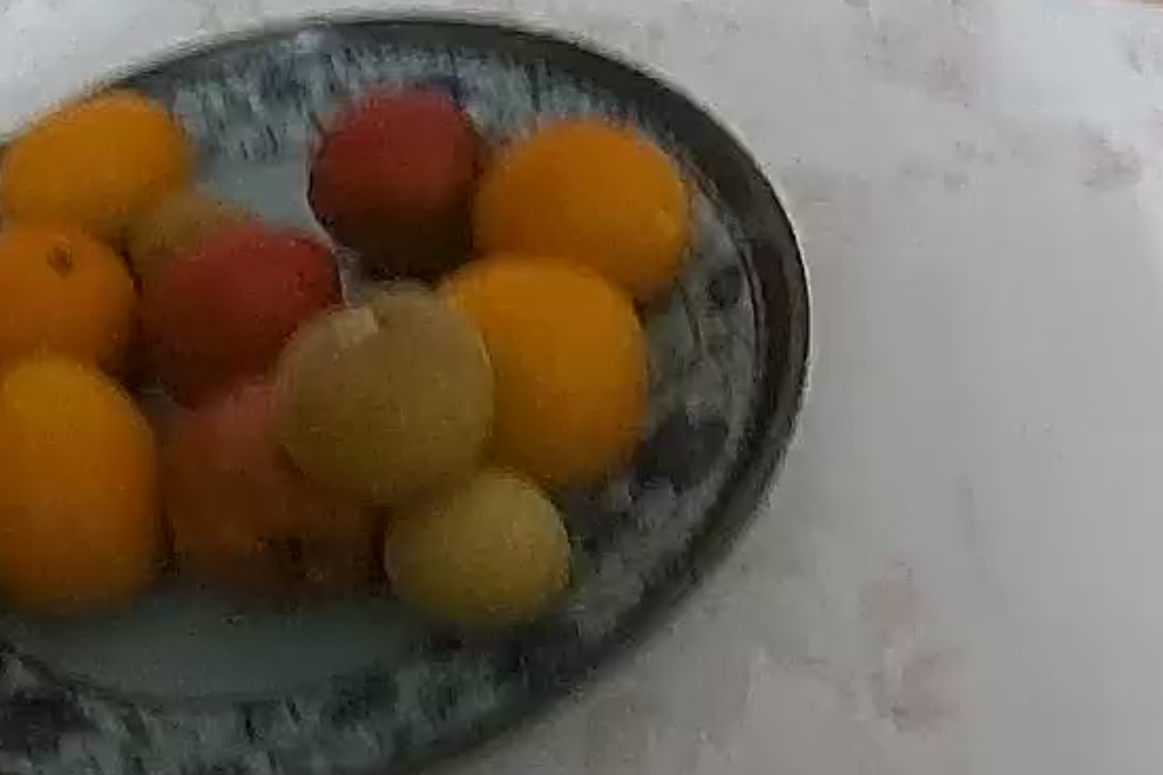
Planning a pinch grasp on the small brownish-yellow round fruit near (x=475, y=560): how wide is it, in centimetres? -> 2.3
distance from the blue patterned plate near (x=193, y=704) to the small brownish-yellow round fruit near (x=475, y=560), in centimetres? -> 4.6
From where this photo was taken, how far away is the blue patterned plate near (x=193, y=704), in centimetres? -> 18.2
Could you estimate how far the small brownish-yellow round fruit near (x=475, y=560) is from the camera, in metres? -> 0.168
